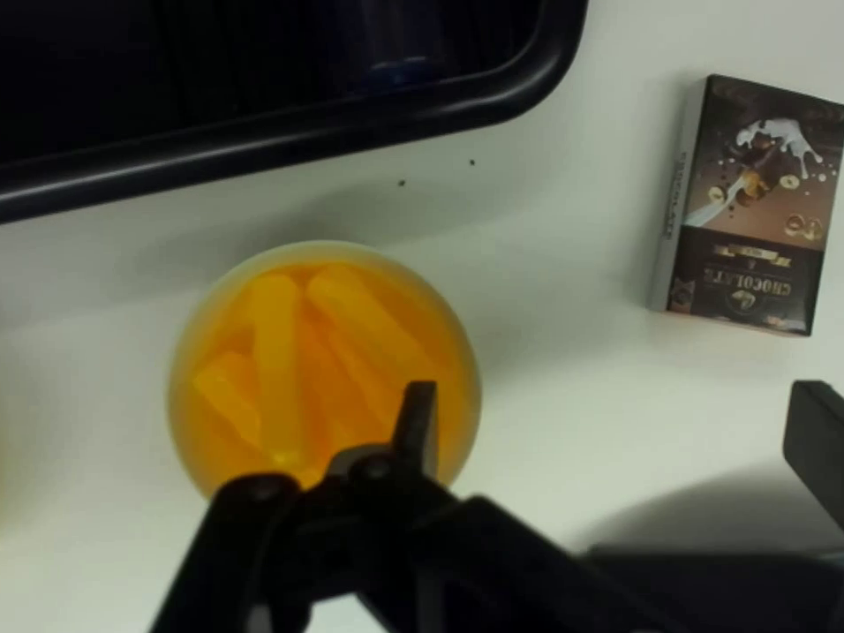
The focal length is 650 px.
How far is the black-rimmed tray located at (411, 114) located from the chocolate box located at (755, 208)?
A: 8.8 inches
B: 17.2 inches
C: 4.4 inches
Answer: C: 4.4 inches
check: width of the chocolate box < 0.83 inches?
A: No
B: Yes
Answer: A: No
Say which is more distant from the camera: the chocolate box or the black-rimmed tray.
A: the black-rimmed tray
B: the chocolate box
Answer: B: the chocolate box
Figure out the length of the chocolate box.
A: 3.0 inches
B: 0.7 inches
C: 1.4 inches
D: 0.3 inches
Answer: A: 3.0 inches
